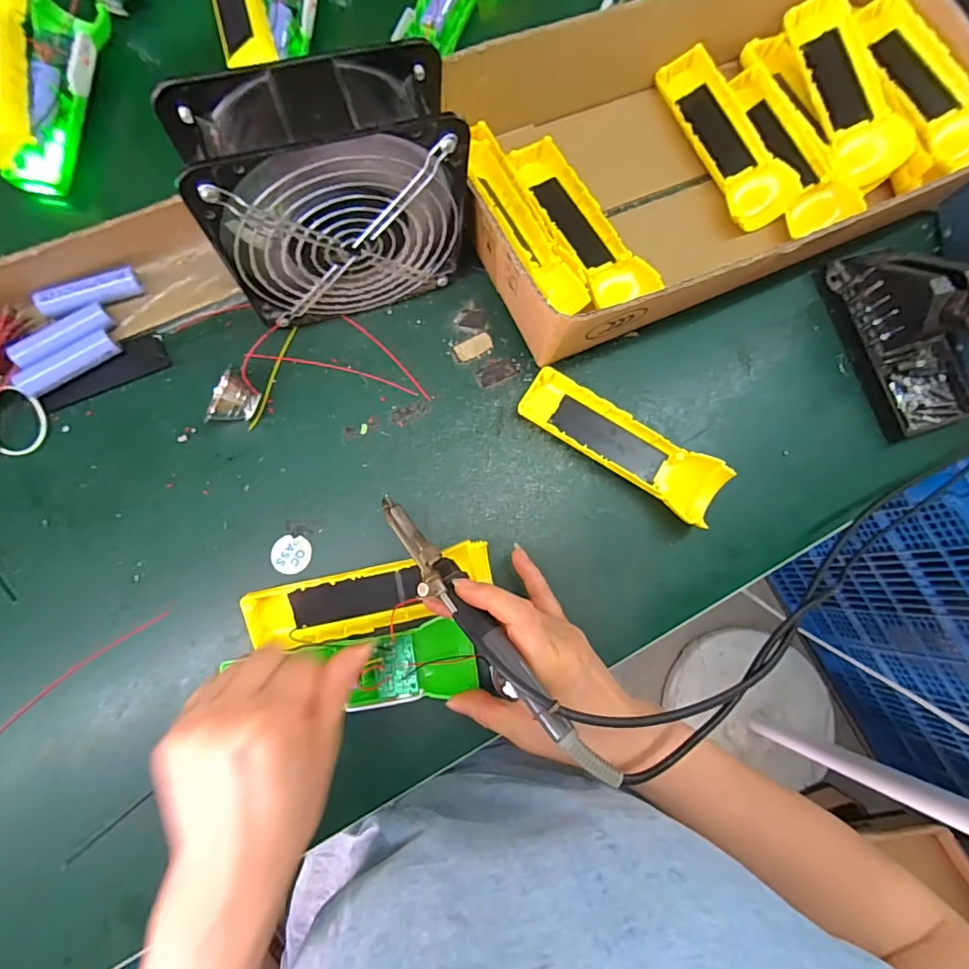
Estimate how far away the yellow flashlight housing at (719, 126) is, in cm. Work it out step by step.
Opposite edges: (674, 60), (779, 218)
Actual size: about 15.9 cm
Size in pixels = sqrt((779 - 674)^2 + (218 - 60)^2) = 190 px
Focal length: about 480 px
Depth = focal length * actual size / size in pixels = 480 * 15.9 / 190 = 40.2 cm
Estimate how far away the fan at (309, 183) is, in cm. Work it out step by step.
Opposite edges: (178, 191), (467, 141)
Actual size: about 18.6 cm
Size in pixels = sqrt((467 - 178)^2 + (191 - 141)^2) = 293 px
Depth = focal length * actual size / size in pixels = 480 * 18.6 / 293 = 30.5 cm
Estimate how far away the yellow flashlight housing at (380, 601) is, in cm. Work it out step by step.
Opposite edges: (246, 629), (490, 571)
Actual size: about 17.3 cm
Size in pixels = sqrt((490 - 246)^2 + (629 - 571)^2) = 251 px
Depth = focal length * actual size / size in pixels = 480 * 17.3 / 251 = 33.1 cm
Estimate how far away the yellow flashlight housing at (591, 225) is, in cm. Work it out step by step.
Opposite edges: (533, 142), (633, 300)
Actual size: about 14.7 cm
Size in pixels = sqrt((633 - 533)^2 + (300 - 142)^2) = 187 px
Depth = focal length * actual size / size in pixels = 480 * 14.7 / 187 = 37.7 cm
